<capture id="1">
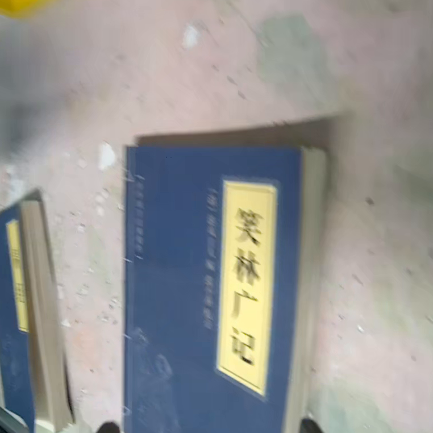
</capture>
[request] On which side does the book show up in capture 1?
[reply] left
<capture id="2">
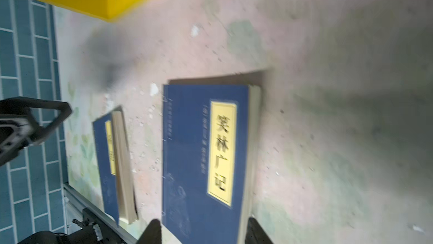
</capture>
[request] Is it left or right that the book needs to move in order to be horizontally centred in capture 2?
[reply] right
